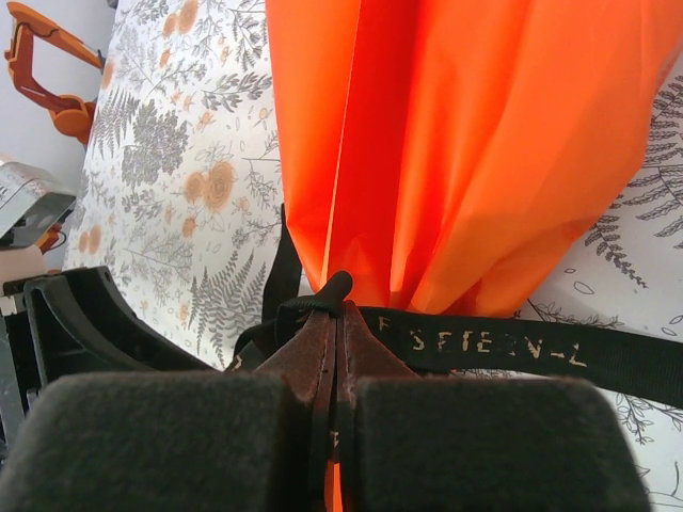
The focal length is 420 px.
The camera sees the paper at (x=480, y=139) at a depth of 16 centimetres.
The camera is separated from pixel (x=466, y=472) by 3 centimetres.
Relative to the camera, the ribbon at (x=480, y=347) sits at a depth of 18 centimetres.
